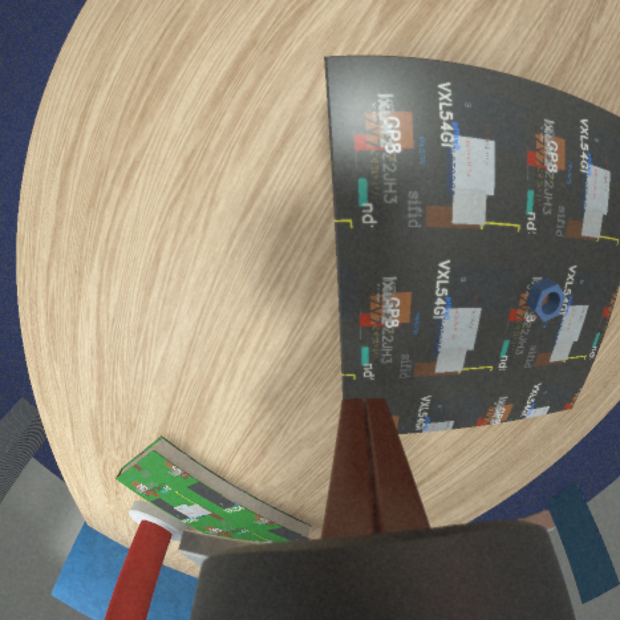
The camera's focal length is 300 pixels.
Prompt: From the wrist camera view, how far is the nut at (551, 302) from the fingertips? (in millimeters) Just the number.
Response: 81

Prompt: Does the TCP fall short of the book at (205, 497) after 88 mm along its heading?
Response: no

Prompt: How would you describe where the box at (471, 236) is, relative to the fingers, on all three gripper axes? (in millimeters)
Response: right by 33, up by 56 and forward by 16

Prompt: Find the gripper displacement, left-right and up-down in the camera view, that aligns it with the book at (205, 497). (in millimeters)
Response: left by 124 and down by 177

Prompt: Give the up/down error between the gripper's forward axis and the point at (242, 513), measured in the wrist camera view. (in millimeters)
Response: down by 199

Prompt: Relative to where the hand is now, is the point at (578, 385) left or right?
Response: right

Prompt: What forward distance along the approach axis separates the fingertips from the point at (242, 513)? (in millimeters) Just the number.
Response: 41

